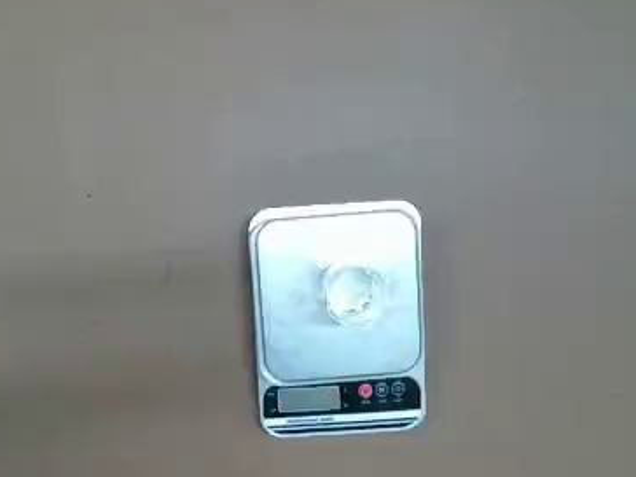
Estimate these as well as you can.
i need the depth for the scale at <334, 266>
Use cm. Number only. 56.8
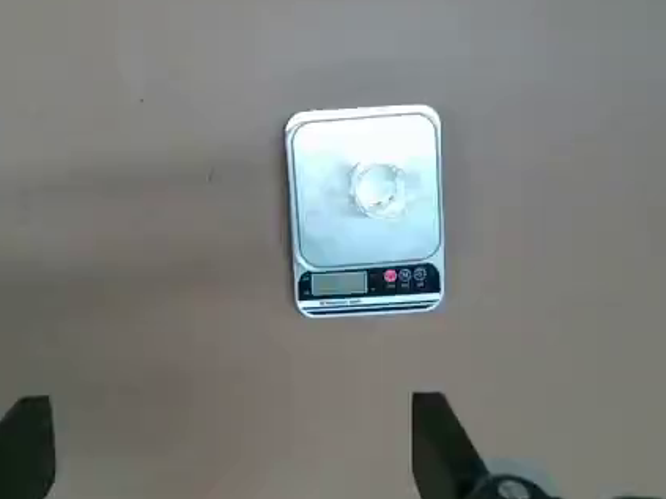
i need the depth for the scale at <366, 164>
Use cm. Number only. 56.8
